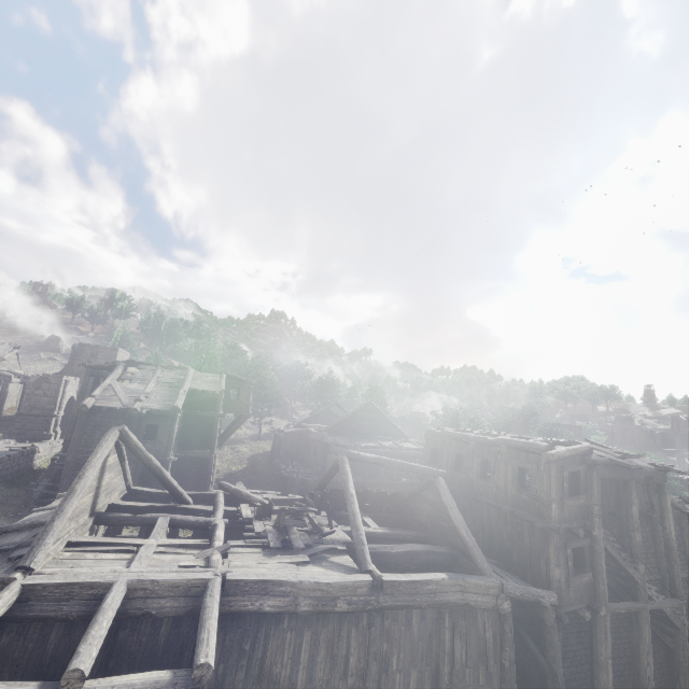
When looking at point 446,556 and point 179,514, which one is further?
point 179,514

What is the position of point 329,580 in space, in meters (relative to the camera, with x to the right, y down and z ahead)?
(-0.43, 6.99, 10.20)

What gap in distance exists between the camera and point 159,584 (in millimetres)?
8898

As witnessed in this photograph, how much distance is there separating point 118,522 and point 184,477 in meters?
13.5

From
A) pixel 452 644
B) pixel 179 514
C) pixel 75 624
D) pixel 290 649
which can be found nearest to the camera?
pixel 75 624

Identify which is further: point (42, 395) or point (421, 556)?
point (42, 395)

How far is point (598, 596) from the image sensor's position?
1329cm

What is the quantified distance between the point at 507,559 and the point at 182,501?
14279mm

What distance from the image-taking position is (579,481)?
14.2m

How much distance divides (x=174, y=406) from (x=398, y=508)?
573 inches

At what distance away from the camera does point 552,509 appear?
13438 mm

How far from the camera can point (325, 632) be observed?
9.86m

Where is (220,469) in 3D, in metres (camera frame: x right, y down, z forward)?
(-11.83, 11.93, 32.78)

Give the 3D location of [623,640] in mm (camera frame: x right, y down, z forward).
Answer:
(12975, 13725, 16000)

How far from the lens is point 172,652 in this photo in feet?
28.4

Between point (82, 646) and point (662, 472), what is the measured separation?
2167cm

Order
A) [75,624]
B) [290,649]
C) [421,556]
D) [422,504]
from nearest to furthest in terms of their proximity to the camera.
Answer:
[75,624] → [290,649] → [421,556] → [422,504]

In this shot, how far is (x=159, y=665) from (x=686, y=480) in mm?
58722

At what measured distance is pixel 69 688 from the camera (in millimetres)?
6379

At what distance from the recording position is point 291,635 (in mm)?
9578

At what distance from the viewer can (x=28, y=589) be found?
26.6 ft

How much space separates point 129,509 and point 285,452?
25602 mm

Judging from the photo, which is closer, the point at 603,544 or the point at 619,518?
the point at 603,544
